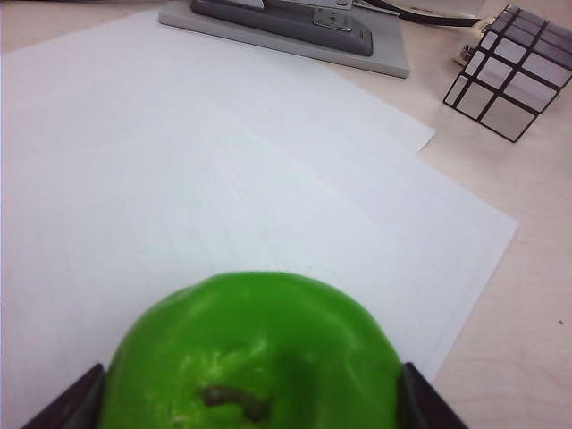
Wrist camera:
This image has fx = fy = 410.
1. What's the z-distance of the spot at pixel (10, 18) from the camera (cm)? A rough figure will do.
26 centimeters.
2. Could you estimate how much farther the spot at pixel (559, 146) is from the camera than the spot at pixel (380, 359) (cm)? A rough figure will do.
19 centimeters.
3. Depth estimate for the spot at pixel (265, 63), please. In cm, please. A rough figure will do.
28 centimeters.
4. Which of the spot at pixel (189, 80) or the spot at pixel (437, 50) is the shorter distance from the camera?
The spot at pixel (189, 80).
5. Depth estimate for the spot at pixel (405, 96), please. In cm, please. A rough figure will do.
29 centimeters.
